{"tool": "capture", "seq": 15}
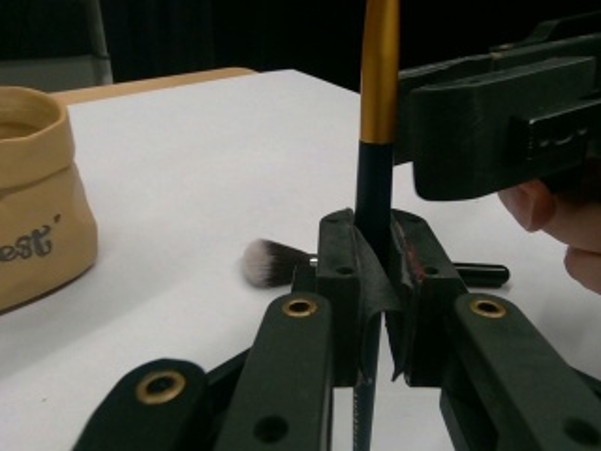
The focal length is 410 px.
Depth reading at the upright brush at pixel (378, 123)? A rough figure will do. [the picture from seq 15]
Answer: 3 in
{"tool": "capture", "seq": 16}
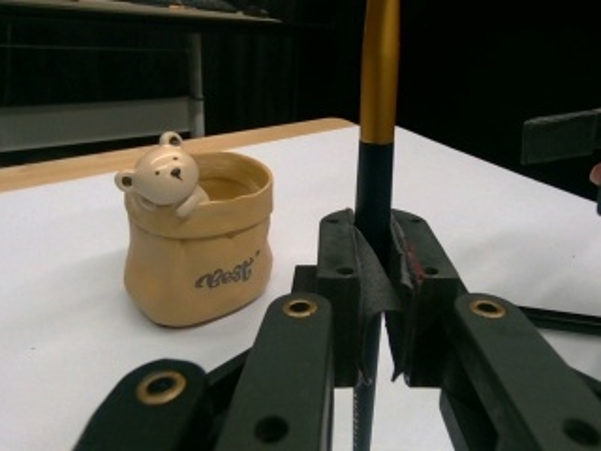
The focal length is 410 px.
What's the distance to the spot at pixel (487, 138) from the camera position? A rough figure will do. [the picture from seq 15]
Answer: 3 in
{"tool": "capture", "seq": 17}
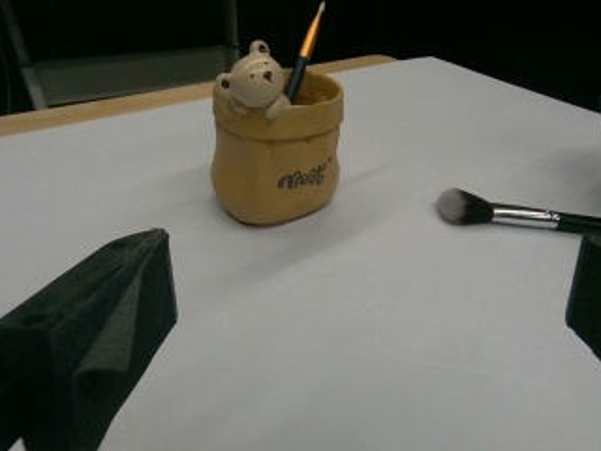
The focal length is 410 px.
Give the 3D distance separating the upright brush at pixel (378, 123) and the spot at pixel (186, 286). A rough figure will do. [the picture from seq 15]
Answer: 6 in
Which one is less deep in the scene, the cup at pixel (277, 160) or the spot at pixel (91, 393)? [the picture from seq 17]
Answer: The spot at pixel (91, 393)
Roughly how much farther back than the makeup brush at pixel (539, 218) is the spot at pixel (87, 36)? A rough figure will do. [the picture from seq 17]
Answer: 46 in
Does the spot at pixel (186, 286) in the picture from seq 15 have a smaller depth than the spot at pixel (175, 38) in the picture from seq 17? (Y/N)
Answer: Y
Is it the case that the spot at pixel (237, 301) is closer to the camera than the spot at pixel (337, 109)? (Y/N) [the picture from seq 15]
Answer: Y
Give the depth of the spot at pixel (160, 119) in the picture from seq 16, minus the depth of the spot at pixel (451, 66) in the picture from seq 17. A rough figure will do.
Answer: 43 in
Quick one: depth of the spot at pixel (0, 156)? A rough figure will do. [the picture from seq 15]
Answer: 6 in
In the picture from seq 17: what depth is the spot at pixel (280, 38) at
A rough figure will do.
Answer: 84 in
